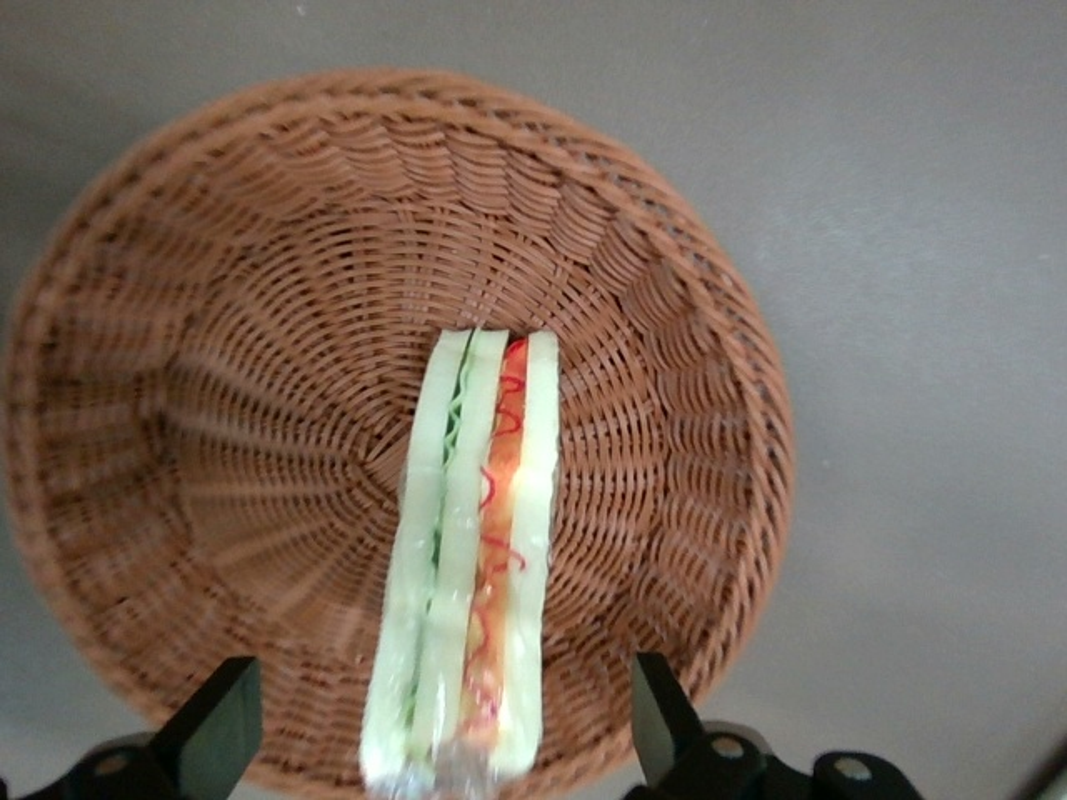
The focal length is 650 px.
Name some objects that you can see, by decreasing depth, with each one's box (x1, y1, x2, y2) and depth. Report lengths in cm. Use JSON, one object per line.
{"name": "brown wicker basket", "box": [5, 70, 792, 798], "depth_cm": 26.6}
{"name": "wrapped sandwich", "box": [360, 330, 559, 797], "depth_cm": 18.3}

